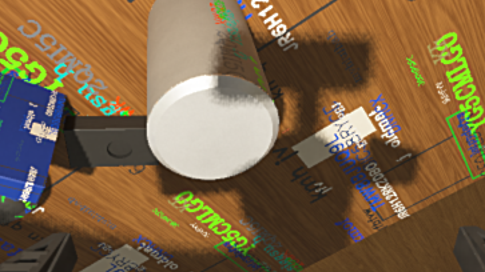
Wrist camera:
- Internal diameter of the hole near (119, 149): 19mm
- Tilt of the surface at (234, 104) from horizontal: 0°
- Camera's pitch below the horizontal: 50°
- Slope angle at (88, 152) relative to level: 0°
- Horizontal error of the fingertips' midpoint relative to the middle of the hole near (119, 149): 151mm
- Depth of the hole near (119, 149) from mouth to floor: 4mm
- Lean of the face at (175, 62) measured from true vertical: 0°
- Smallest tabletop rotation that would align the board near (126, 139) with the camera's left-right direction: 6°
